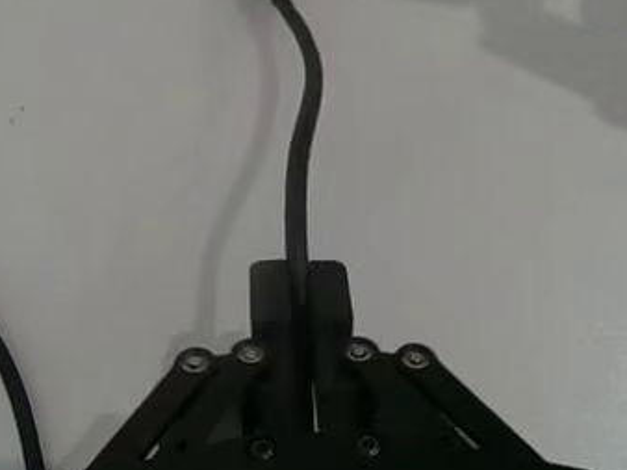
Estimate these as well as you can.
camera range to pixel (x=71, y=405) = 20.2 centimetres.
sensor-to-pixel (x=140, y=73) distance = 24.7 centimetres.
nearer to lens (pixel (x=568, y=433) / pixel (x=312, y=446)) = Pixel (x=312, y=446).
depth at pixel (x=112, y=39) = 25.1 centimetres.
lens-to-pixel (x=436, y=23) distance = 26.1 centimetres.
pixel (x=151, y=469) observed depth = 10.8 centimetres.
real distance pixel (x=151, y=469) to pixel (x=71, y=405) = 10.5 centimetres.
